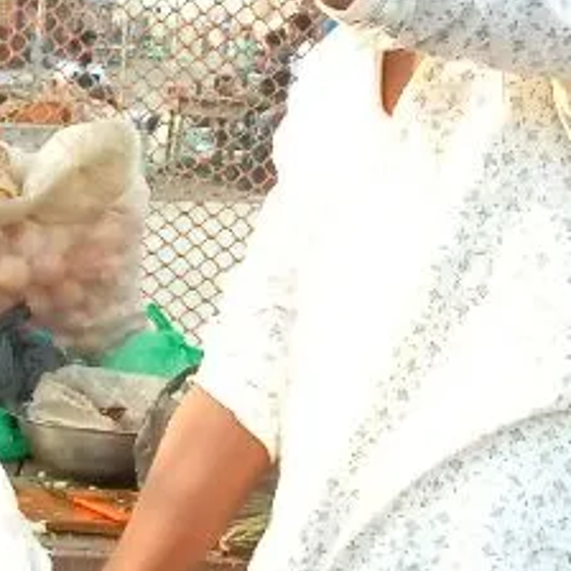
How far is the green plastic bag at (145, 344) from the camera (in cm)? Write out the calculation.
Edges: (160, 307), (104, 369)
Actual span ~ 13.8 cm
Apparent span = sqrt((160 - 104)**2 + (369 - 307)**2) = 84 px
Focal length ~ 1700 px
Distance = focal length * actual span / apparent span = 1700 * 13.8 / 84 = 279.3 cm
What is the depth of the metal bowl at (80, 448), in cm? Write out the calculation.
Edges: (26, 437), (134, 463)
Actual span ~ 16.2 cm
Apparent span = sqrt((134 - 26)**2 + (463 - 437)**2) = 111 px
Distance = focal length * actual span / apparent span = 1700 * 16.2 / 111 = 248.1 cm
